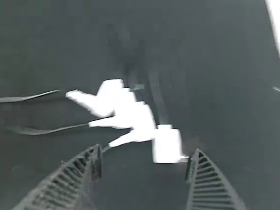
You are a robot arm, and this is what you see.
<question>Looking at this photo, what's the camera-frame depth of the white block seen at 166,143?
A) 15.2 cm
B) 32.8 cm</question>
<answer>B) 32.8 cm</answer>
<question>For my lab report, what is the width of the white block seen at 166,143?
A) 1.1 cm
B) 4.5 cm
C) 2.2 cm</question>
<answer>B) 4.5 cm</answer>
